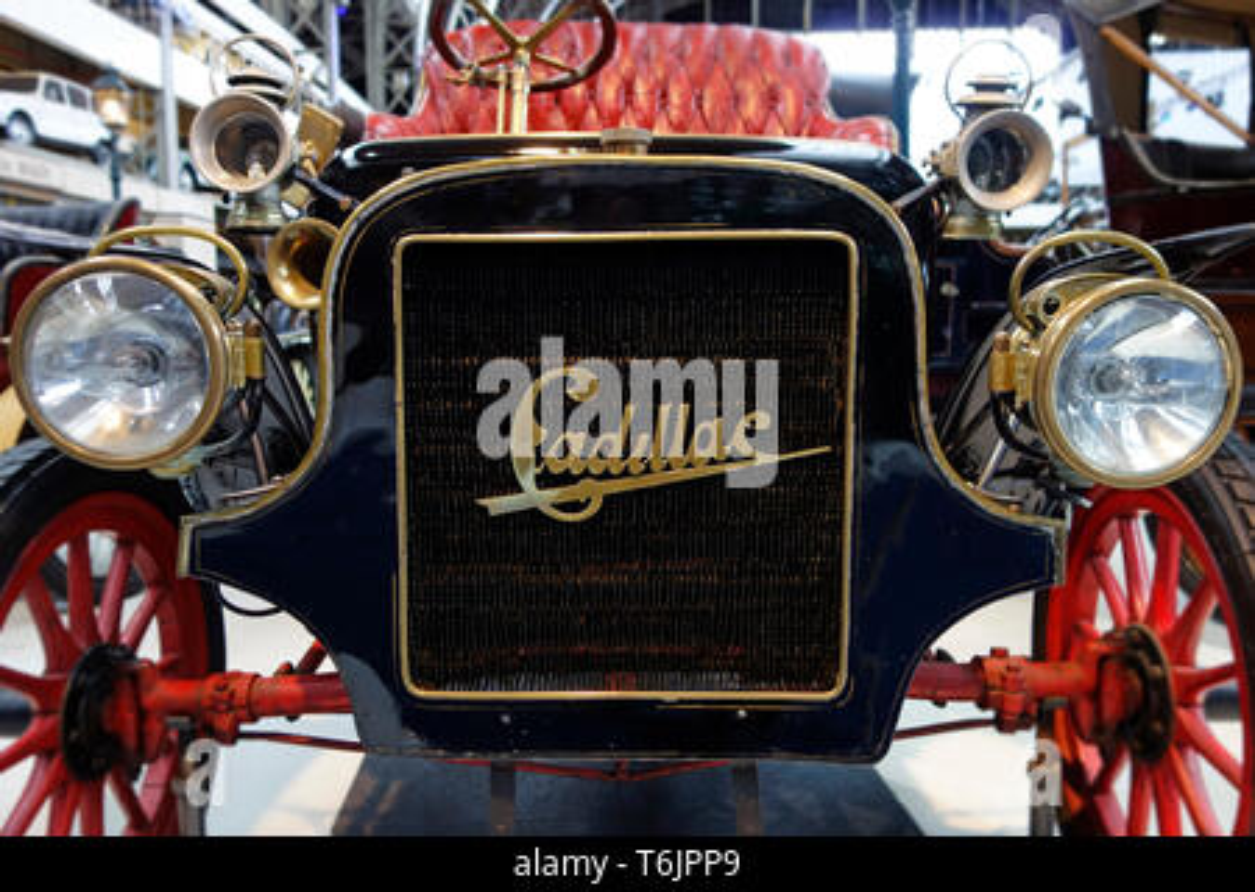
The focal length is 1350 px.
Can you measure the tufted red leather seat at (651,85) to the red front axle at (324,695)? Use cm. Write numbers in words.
one hundred seventy-eight centimetres

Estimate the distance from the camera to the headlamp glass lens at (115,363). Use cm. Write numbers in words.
one hundred thirty-six centimetres

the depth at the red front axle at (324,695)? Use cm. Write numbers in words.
one hundred fifty-seven centimetres

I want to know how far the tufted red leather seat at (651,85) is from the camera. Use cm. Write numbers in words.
two hundred ninety-three centimetres

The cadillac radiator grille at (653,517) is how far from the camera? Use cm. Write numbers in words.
one hundred forty-four centimetres

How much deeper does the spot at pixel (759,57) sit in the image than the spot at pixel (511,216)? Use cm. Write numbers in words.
one hundred sixty-one centimetres

